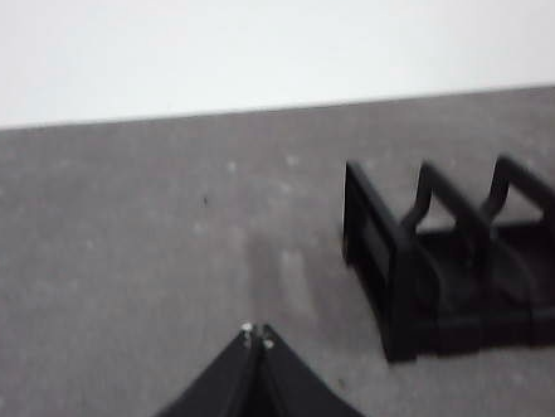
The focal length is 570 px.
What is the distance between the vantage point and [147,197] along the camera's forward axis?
0.536 metres

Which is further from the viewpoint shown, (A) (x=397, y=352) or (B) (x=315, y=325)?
(B) (x=315, y=325)

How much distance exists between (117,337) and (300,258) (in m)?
0.146

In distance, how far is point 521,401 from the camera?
0.968 ft

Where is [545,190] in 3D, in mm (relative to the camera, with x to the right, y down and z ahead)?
(160, -10, 349)

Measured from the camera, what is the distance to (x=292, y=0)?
28.70 inches

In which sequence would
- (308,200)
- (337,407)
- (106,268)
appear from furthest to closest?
(308,200) → (106,268) → (337,407)

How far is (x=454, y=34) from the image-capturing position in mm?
776

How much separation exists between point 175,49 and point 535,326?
1.846 ft

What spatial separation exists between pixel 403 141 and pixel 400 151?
3.2cm

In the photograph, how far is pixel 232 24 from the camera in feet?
2.399

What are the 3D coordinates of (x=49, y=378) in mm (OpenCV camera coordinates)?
(-130, 97, 320)

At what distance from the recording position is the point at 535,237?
16.64 inches

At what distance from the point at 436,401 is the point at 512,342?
0.219 ft

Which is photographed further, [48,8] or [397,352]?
[48,8]

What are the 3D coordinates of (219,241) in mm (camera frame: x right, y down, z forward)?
(-47, 26, 456)

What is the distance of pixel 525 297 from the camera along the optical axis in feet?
1.115

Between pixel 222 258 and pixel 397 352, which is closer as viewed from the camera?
pixel 397 352

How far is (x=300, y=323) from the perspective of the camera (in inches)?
14.10

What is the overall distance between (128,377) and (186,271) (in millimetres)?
111

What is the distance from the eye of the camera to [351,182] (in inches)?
15.45

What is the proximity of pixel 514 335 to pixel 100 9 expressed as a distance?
1.980ft

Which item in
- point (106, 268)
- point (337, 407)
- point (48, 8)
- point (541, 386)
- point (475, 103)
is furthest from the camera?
point (475, 103)
